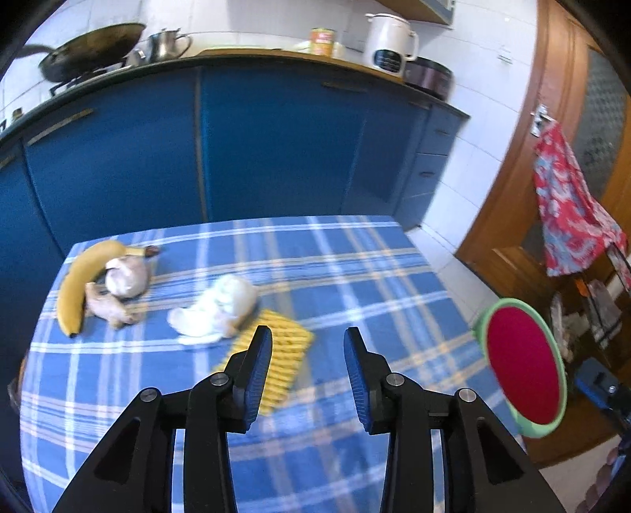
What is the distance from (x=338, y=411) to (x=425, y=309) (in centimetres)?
15.9

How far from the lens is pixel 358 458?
0.479ft

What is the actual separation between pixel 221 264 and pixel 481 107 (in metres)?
1.369

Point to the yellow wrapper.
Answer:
(276, 355)

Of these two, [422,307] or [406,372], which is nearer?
[406,372]

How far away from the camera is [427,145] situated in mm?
896

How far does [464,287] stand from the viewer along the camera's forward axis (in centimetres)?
110.8

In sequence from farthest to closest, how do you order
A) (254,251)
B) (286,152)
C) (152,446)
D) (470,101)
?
(470,101), (286,152), (254,251), (152,446)

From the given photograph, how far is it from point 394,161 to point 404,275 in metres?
0.712

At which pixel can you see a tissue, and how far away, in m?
[215,312], 0.183 m

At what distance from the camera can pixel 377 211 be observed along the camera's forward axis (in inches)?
39.37

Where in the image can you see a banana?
(79,284)

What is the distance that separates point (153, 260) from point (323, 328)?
22.0 centimetres

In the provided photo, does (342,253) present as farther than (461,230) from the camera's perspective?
No

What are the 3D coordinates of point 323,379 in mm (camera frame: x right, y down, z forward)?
(12, 95, 194)

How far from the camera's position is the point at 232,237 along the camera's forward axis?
0.995 feet

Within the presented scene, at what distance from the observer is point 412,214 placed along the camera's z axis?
1245 mm

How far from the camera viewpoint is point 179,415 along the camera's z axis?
0.203ft

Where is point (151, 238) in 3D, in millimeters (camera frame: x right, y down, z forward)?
(-219, -42, 282)

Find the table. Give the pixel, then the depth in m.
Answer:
(375, 284), 0.278 m

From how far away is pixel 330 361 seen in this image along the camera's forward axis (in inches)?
8.12
